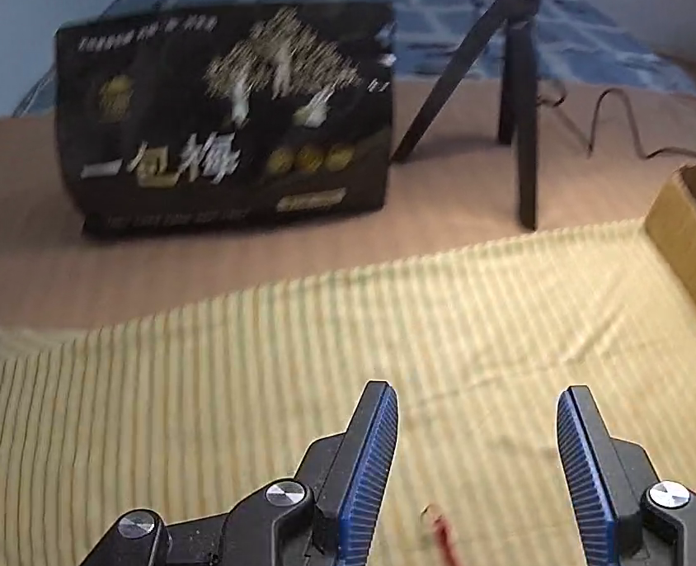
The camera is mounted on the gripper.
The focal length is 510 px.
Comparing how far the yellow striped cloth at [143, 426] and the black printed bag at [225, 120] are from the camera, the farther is the black printed bag.
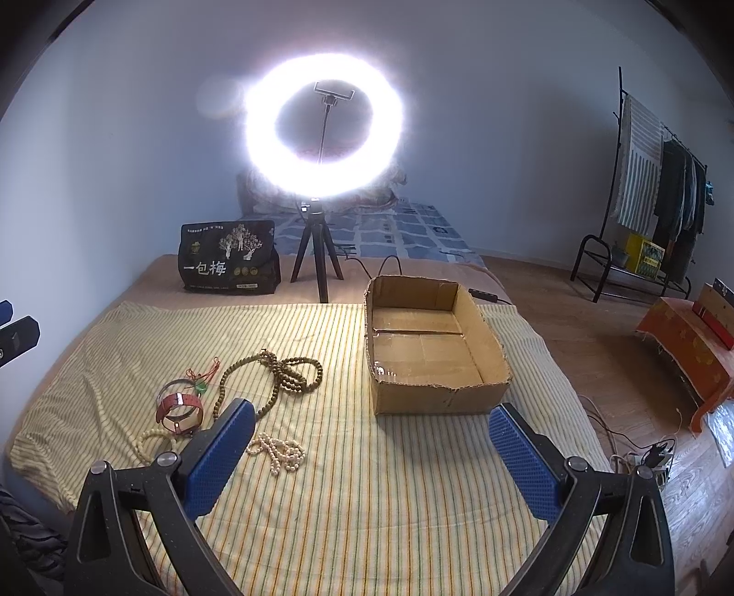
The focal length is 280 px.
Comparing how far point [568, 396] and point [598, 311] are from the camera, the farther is point [598, 311].
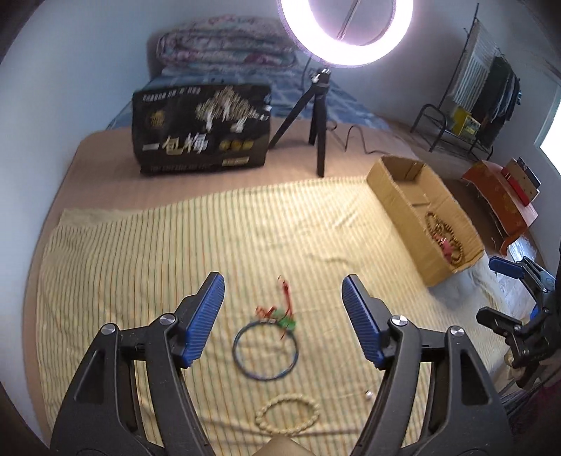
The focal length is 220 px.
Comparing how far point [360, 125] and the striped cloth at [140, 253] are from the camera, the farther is point [360, 125].
